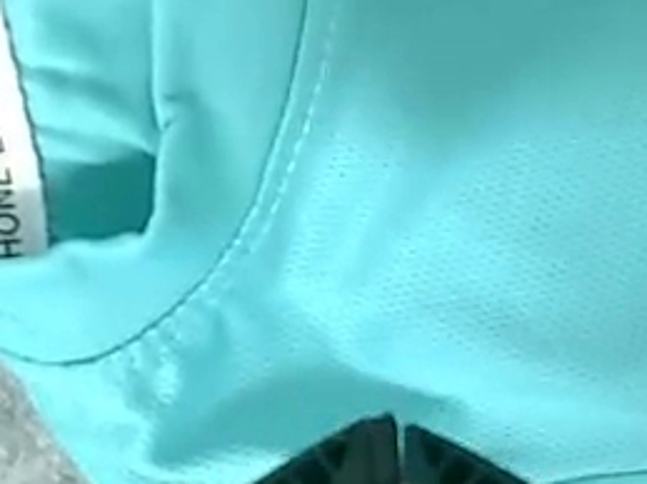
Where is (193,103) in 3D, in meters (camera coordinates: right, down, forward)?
(-0.017, -0.018, 0.153)

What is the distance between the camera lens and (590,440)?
0.166 meters

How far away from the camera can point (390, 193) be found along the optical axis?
0.162 metres

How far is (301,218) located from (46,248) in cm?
3.4

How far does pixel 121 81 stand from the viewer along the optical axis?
15.1 centimetres

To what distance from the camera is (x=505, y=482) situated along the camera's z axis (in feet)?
0.378

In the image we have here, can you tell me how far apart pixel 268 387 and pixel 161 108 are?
43mm

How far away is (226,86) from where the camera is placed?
154 mm

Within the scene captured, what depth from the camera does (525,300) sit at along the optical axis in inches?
6.45

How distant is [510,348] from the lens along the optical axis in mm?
164

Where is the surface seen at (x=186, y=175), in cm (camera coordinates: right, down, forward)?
(-1.8, -0.9, 15.4)

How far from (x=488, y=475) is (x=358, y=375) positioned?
0.165ft

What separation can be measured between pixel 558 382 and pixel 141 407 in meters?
0.059

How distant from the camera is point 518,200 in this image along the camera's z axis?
0.530ft

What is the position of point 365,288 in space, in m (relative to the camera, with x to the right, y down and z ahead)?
(0.006, 0.007, 0.161)

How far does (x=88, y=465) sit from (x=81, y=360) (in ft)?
0.066

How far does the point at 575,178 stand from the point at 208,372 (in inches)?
2.33

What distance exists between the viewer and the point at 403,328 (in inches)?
6.39
